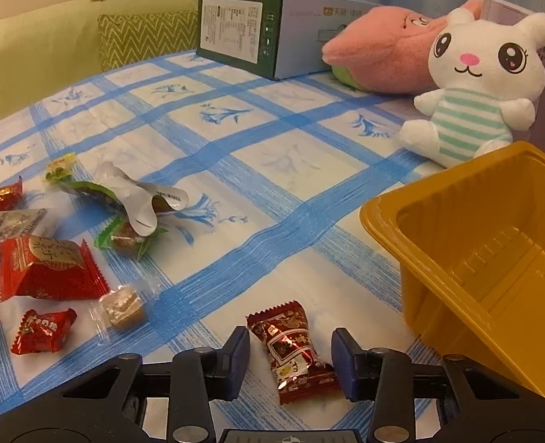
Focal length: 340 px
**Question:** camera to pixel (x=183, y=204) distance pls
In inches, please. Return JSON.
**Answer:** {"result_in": 8.8}

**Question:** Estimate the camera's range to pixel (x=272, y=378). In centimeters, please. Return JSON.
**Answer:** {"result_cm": 15.4}

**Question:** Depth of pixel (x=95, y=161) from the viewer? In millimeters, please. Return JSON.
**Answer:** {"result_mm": 295}

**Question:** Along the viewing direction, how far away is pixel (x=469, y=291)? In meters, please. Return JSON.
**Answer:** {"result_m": 0.190}

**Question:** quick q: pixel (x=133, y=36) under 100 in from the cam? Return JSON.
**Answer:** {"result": true}

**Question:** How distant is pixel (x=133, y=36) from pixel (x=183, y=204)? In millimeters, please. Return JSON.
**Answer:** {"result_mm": 1124}

